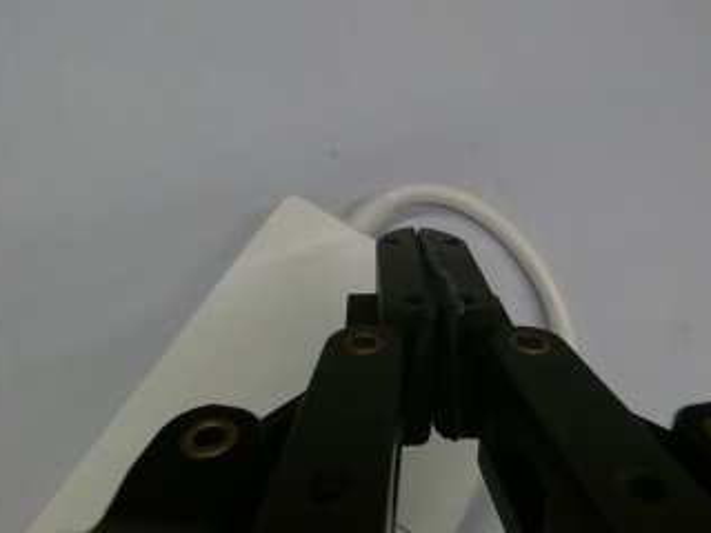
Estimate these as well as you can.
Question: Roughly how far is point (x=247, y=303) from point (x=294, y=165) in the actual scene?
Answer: around 6.3 cm

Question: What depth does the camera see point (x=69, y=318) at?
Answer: around 15.0 cm

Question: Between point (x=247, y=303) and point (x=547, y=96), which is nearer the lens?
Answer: point (x=247, y=303)

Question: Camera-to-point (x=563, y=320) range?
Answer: around 15.1 cm

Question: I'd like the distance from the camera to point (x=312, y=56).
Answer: around 19.1 cm

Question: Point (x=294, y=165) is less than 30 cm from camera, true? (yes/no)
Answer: yes

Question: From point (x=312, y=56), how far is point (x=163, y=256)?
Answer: around 9.7 cm

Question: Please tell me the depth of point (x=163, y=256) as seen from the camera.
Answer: around 15.9 cm

